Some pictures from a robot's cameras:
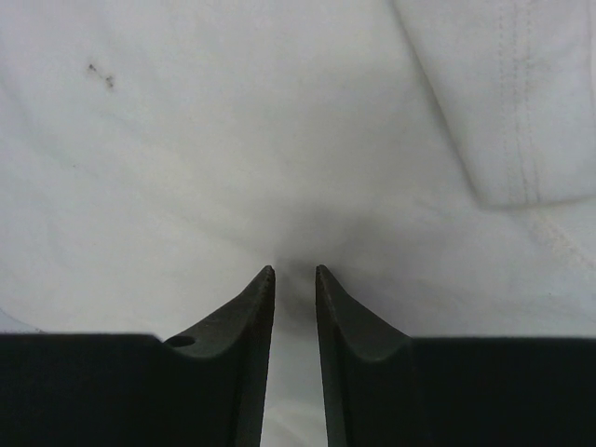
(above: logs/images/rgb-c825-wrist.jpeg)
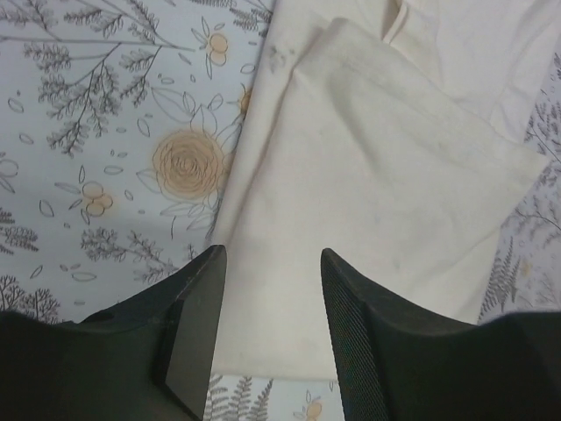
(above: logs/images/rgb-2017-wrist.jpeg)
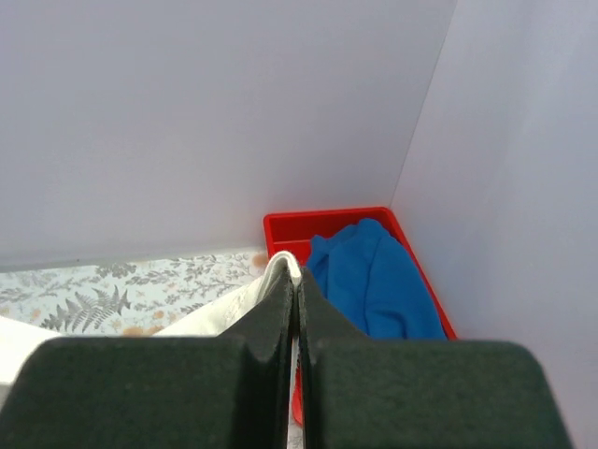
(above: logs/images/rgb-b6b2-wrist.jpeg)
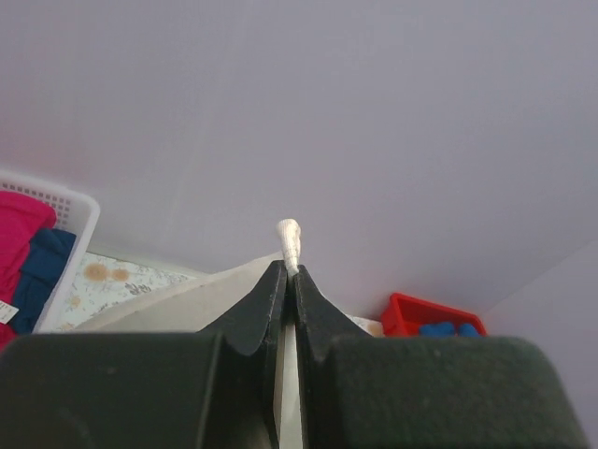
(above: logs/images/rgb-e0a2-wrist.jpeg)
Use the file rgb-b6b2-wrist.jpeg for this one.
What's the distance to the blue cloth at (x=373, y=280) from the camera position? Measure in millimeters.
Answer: About 675mm.
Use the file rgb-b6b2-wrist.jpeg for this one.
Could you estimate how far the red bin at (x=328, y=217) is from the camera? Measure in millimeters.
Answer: About 818mm.
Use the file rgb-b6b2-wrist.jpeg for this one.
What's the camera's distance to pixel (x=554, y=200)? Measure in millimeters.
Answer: About 414mm.
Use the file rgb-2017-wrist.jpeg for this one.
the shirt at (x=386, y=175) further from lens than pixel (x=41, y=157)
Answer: Yes.
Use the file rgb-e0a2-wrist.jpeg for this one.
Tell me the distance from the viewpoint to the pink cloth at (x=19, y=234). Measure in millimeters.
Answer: About 551mm.
